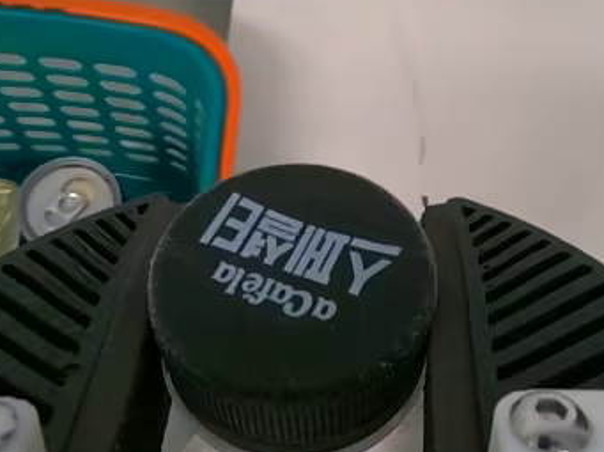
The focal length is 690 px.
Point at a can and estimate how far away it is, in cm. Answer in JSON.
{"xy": [66, 190], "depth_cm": 37.9}
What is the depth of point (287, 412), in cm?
8.7
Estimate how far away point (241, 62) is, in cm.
43.8
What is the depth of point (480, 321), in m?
0.091
